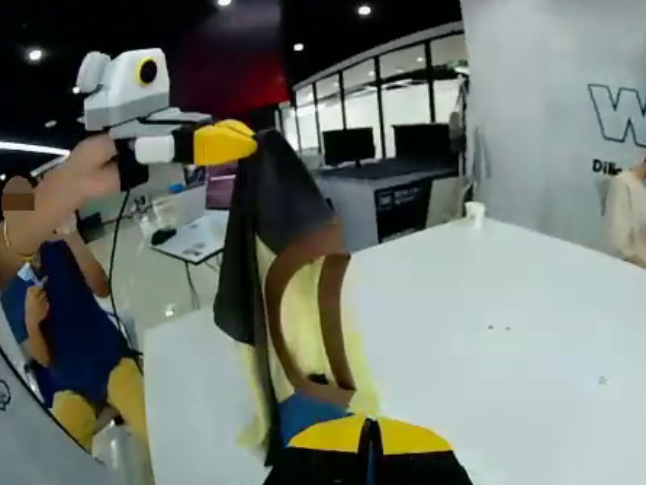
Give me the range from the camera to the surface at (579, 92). Along the camera's viewing axis, the surface at (579, 92) is 5.2 ft out.
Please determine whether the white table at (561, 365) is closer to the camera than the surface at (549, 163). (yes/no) yes
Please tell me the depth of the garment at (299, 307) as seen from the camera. Measured from the camera, the garment at (299, 307) is 0.7 ft away.
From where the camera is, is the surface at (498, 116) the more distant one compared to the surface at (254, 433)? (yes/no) yes
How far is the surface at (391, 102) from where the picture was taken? The camera is separated from the surface at (391, 102) by 13.3 ft.
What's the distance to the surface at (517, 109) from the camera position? The range from the camera to the surface at (517, 109) is 6.6 ft.
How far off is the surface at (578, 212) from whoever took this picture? The z-distance from the camera to the surface at (578, 212) is 6.2 ft.
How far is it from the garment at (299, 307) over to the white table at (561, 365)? The vector from the garment at (299, 307) to the white table at (561, 365) has a length of 1.4 ft.
